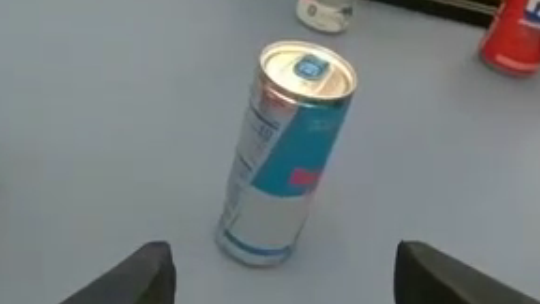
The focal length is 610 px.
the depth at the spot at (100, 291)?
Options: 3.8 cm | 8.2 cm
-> 8.2 cm
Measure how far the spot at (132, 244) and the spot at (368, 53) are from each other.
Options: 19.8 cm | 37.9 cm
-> 37.9 cm
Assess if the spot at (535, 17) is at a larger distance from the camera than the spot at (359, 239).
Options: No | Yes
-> Yes
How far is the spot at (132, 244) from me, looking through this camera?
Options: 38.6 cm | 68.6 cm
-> 38.6 cm
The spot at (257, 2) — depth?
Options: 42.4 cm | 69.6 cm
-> 69.6 cm
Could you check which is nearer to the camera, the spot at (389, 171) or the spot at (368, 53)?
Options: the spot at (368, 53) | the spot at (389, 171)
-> the spot at (389, 171)
